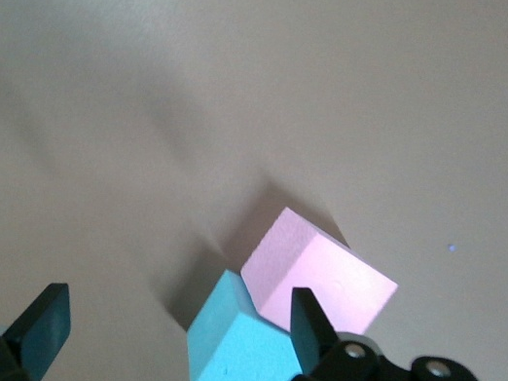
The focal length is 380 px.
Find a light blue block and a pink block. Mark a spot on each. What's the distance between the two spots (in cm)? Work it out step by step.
Light blue block: pixel (245, 350), depth: about 22.2 cm
Pink block: pixel (318, 282), depth: about 22.1 cm
Offset in the image plane: about 5.9 cm
Depth offset = 22.2 - 22.1 = 0.1 cm
Distance = sqrt(offset in the image plane^2 + depth offset^2) = sqrt(5.9^2 + 0.1^2) = 5.9 cm
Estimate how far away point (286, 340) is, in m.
0.22
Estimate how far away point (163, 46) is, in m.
0.26
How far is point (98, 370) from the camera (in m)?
0.28
